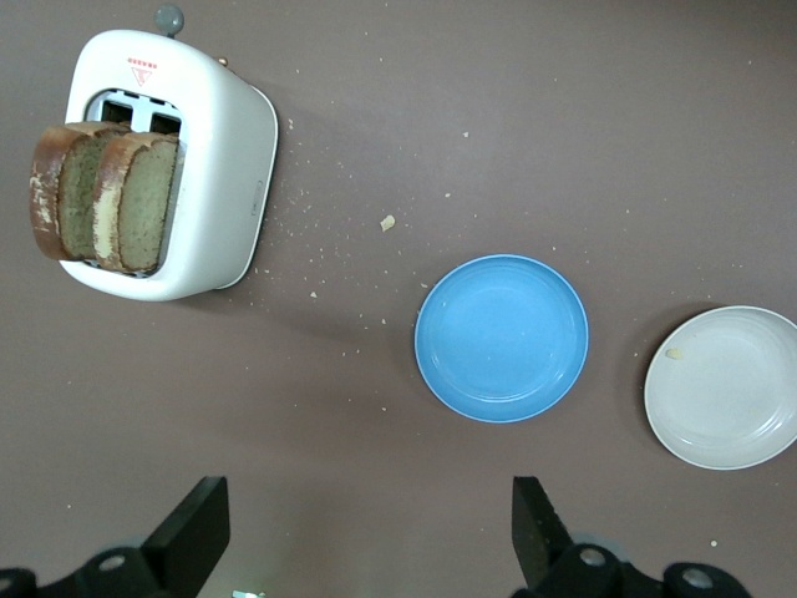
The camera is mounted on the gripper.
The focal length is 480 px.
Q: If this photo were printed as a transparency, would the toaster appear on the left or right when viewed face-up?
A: Left.
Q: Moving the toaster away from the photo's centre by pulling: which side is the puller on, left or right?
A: Left.
